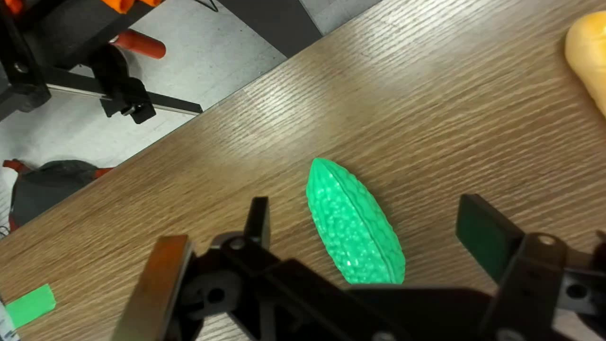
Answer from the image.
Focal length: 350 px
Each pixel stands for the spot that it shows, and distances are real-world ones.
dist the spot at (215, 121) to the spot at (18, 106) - 13.2 cm.
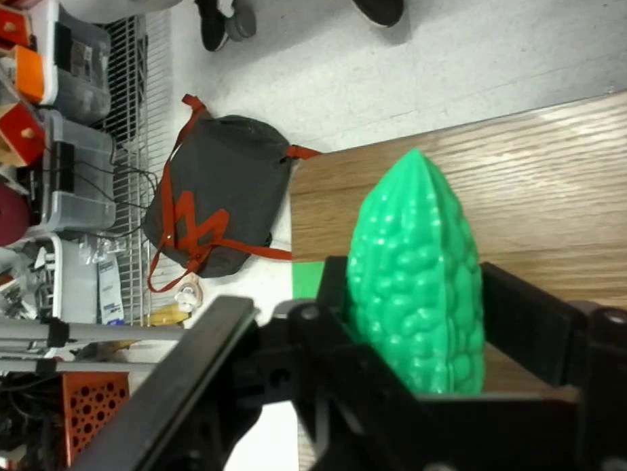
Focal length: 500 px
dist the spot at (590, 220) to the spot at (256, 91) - 113.5 cm.
